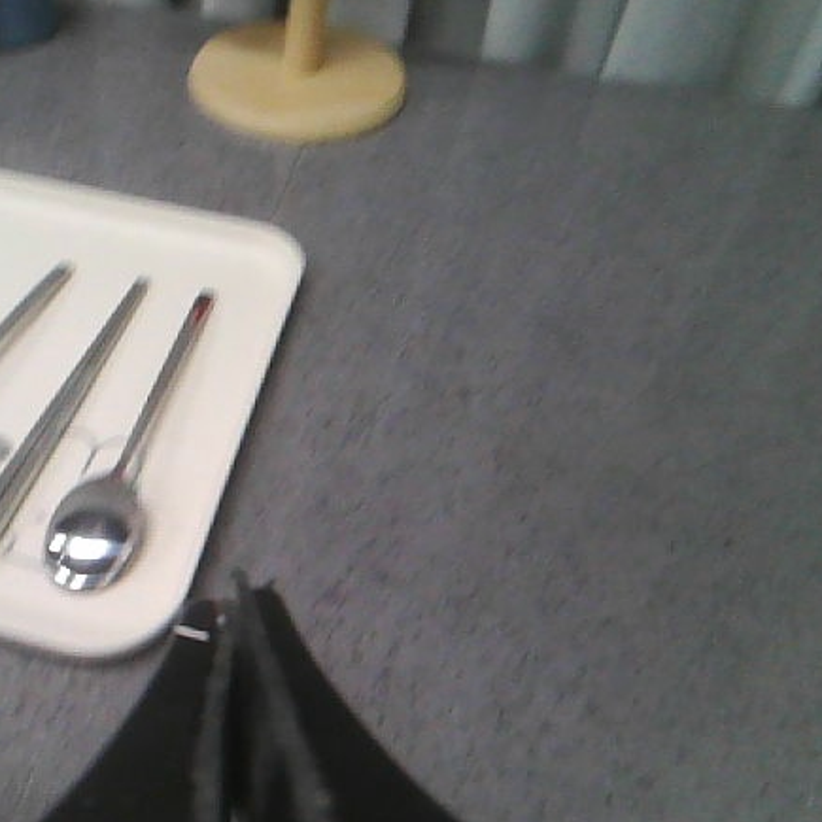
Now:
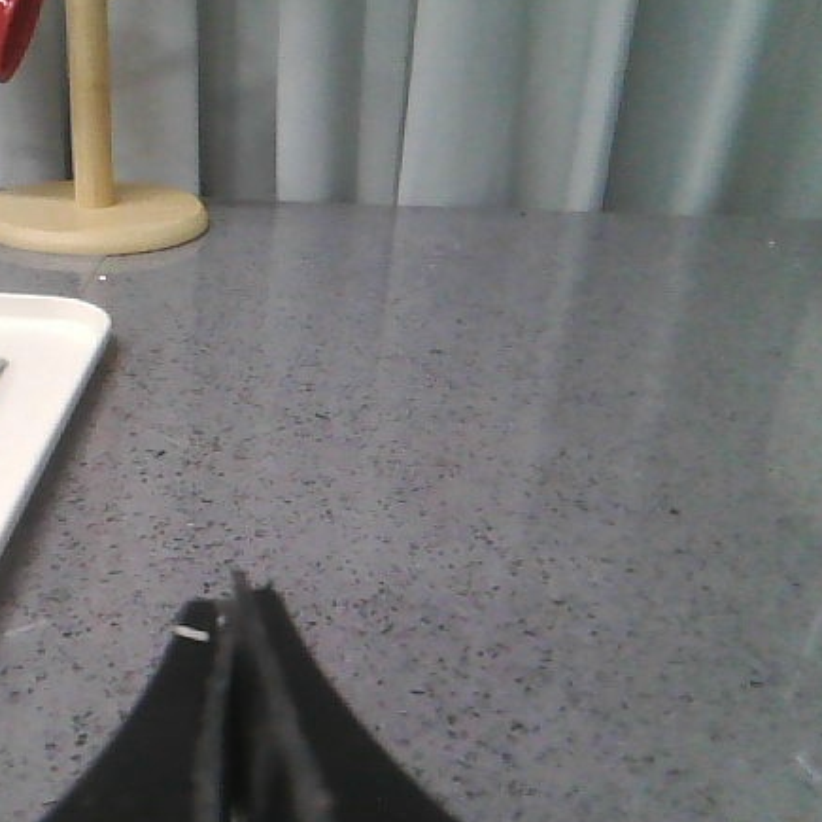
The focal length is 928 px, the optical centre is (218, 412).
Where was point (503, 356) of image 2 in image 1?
[643, 332]
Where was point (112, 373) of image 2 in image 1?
[299, 314]
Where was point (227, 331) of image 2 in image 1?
[401, 270]
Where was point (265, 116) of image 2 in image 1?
out of view
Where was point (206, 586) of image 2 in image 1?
[349, 570]
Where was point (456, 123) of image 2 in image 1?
[682, 2]
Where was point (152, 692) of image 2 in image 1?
on the gripper
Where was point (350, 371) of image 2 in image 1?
[500, 337]
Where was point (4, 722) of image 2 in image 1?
hidden
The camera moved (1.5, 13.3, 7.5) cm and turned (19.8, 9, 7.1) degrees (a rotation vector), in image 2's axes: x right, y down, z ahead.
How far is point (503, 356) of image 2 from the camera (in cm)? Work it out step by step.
Same point in image 1: (643, 332)
Lens distortion: small
With the camera's turn undone = (643, 332) rotated by (-19.8, -9, -7.1) degrees = (490, 611)
Parallax in y = 611 - 356 = 255 px
Pixels from centre = 611 - 412 = 199 px
Depth = (focal length * move down - pixels from centre * move ahead) / parallax = (928 * 13.3 - 199 * 7.5) / 255 = (12342.4 - 1492.5) / 255 = 10849.9 / 255 = 42.5 cm
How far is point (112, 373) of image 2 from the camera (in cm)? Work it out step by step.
Same point in image 1: (299, 314)
Lens distortion: small
With the camera's turn undone = (299, 314) rotated by (-19.8, -9, -7.1) degrees = (159, 639)
Parallax in y = 639 - 373 = 266 px
Pixels from centre = 639 - 412 = 227 px
Depth = (focal length * move down - pixels from centre * move ahead) / parallax = (928 * 13.3 - 227 * 7.5) / 266 = (12342.4 - 1702.5) / 266 = 10639.9 / 266 = 40.0 cm
